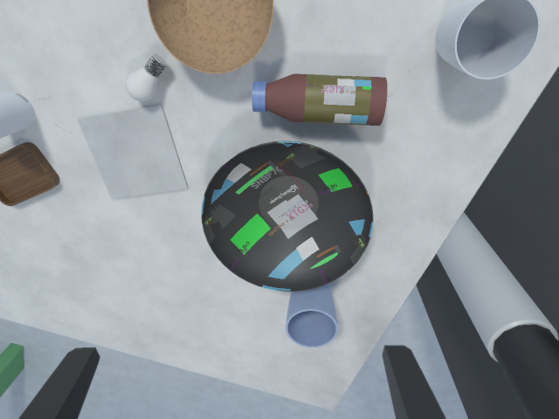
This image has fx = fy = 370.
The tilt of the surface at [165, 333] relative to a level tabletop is 0 deg.
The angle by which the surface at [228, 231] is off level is 41 deg.
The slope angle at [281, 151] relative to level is 41 deg.
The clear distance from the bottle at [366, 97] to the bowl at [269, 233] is 21 millimetres.
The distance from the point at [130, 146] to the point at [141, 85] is 85 millimetres.
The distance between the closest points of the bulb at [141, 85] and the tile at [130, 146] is 11 millimetres.
